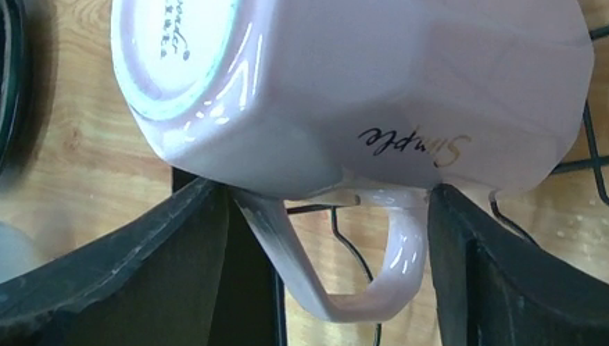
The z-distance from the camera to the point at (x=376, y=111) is 4.5in.
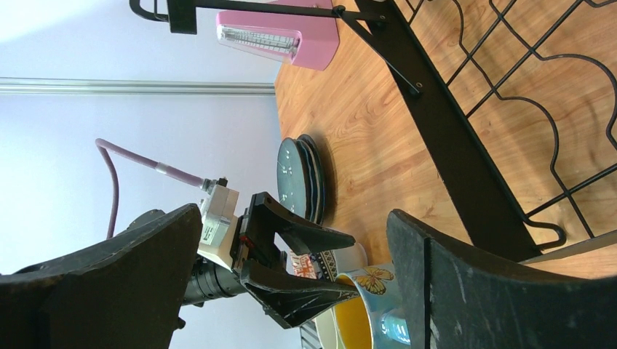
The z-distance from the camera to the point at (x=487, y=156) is 9.3in.
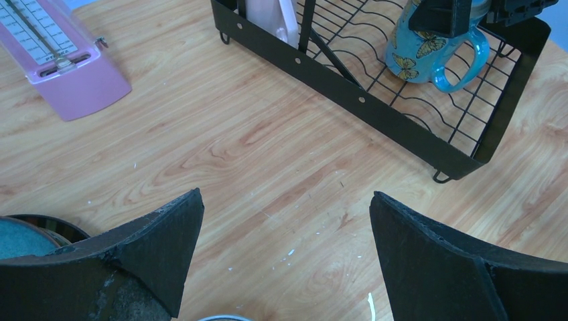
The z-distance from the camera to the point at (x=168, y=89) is 15.9in.
